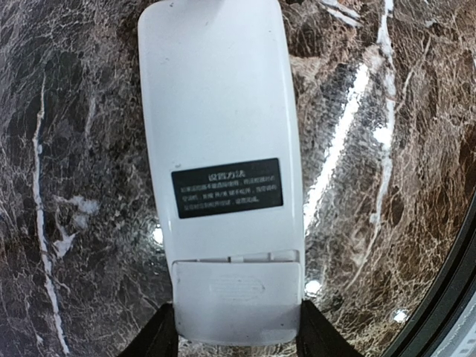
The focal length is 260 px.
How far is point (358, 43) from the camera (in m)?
0.095
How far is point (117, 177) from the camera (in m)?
0.105
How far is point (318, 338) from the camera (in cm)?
6.8
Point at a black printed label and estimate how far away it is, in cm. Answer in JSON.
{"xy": [243, 186], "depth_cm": 8.6}
